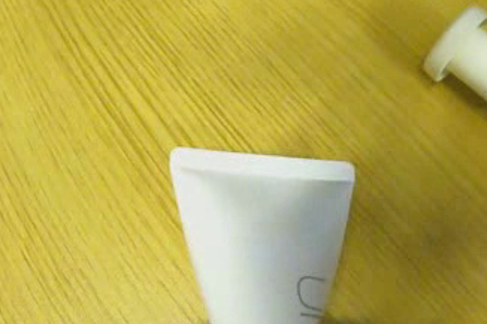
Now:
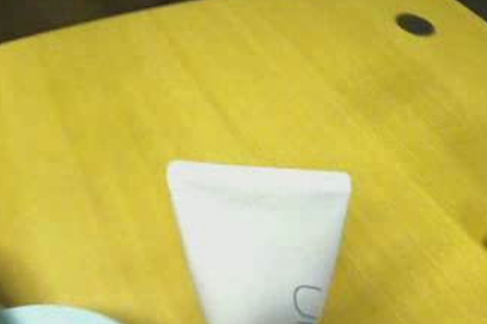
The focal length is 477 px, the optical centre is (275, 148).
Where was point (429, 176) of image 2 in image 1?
out of view
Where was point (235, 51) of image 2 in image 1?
out of view
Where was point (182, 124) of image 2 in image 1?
out of view
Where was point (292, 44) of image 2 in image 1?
out of view
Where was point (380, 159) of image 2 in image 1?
out of view
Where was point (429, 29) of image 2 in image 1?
out of view
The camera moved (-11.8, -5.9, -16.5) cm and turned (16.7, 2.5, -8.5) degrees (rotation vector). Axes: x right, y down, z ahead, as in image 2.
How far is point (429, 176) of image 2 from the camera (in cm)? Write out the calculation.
Match in image 1: out of view, so can't triangulate
Depth ~ 42.3 cm
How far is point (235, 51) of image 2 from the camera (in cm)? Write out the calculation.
Match in image 1: out of view, so can't triangulate
Depth ~ 51.7 cm
